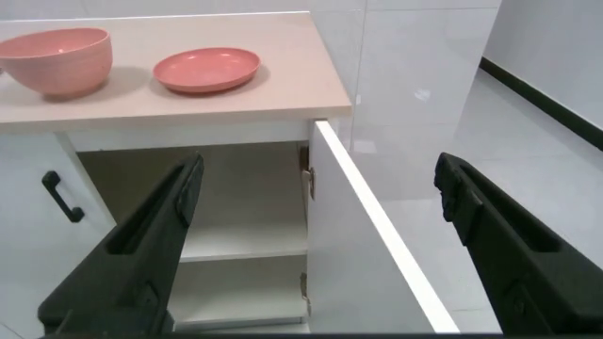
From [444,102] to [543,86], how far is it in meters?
1.082

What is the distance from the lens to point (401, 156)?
4.168ft

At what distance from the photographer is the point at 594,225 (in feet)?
3.865

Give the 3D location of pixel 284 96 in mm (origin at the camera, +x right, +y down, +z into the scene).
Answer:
(-20, -105, 440)

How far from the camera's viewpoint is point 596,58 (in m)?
1.416

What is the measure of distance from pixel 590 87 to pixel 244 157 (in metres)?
1.712

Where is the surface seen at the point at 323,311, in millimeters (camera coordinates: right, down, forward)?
(50, 273, 589)

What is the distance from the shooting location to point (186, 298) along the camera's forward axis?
0.876 m

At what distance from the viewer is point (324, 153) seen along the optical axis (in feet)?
1.338

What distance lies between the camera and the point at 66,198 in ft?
1.662

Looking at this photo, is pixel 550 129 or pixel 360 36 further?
pixel 550 129

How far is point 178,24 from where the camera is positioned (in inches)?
31.06

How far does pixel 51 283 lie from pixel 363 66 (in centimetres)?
101.3

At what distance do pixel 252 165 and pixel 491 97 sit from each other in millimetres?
1689

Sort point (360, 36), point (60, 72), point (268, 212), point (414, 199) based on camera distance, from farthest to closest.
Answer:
1. point (414, 199)
2. point (360, 36)
3. point (268, 212)
4. point (60, 72)

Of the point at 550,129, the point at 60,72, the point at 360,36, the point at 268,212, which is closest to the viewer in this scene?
the point at 60,72

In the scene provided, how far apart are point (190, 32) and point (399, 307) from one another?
731mm

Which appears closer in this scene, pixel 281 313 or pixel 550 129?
pixel 281 313

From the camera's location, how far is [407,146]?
1237 mm

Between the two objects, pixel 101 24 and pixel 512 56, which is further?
pixel 512 56

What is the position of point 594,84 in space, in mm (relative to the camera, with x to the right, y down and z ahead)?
(1414, -408, 1446)

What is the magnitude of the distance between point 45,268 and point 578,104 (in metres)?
2.214

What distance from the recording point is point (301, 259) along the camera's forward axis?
0.937 metres
